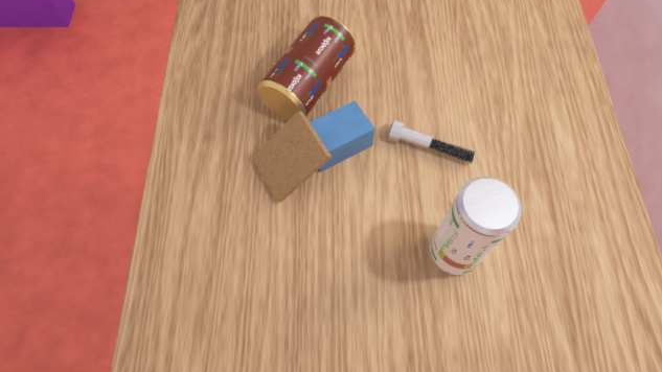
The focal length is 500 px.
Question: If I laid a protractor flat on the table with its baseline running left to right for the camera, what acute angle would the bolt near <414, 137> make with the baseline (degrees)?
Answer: 22 deg

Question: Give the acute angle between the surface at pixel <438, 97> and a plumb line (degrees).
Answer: 90 deg

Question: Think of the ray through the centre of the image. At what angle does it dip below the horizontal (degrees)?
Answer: 66 deg

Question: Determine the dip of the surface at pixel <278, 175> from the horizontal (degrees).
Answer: 36 deg

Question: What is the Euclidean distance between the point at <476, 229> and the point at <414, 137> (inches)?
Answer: 7.4 inches

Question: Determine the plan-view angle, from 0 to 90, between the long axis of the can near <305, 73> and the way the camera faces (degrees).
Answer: 31 deg

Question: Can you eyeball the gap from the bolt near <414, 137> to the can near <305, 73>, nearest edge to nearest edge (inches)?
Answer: 3.4 inches

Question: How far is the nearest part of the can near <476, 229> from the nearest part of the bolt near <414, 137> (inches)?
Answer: 3.0 inches

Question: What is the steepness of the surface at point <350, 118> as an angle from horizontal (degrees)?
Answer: 0 deg

